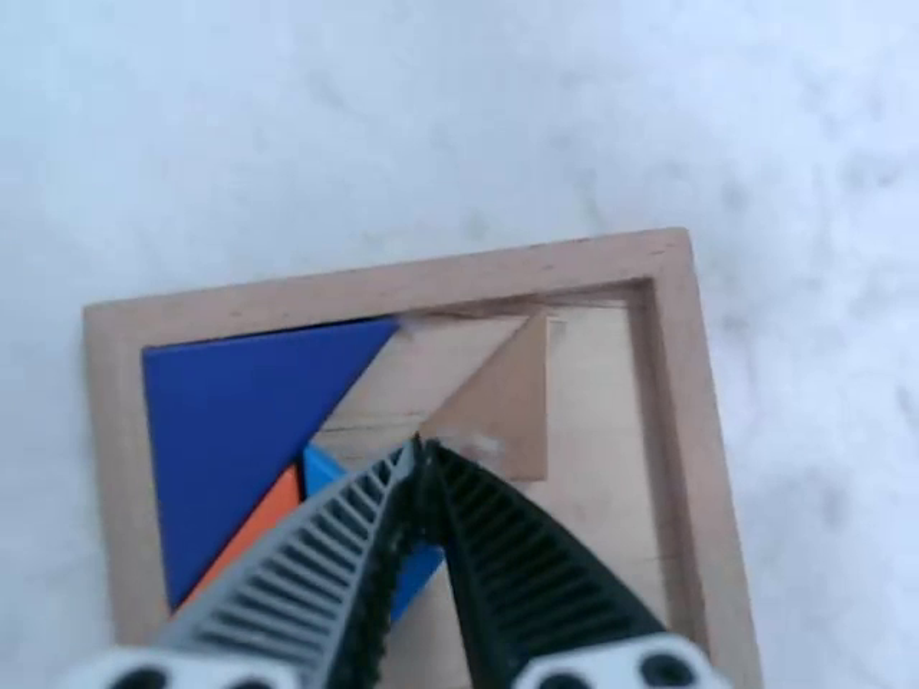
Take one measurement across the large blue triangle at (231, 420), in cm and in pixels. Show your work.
Physical size ≈ 3.1 cm
Opposite edges: (146, 350), (287, 466)
Size in the image = √((287 - 146)² + (466 - 350)²) = 183 px
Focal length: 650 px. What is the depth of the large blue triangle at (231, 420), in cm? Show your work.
Distance from the camera = focal length × physical size / size in the image = 650 × 3.1 / 183 = 11.0 cm
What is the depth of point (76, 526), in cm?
11.7
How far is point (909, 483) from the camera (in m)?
0.131
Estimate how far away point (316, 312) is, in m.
0.114
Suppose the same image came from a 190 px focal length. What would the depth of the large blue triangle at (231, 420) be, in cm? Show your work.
Distance from the camera = focal length × physical size / size in the image = 190 × 3.1 / 183 = 3.2 cm
